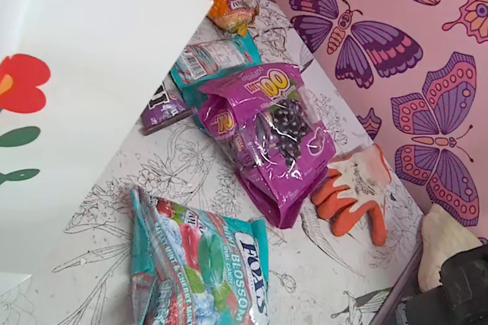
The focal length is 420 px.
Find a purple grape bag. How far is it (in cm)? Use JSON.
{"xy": [258, 114], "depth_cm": 47.9}
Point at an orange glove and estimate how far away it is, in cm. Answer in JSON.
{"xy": [351, 195], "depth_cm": 59.8}
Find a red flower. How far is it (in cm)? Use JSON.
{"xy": [14, 93], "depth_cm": 15.7}
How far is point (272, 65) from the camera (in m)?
0.53
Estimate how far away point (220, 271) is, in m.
0.38
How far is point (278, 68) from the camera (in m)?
0.53
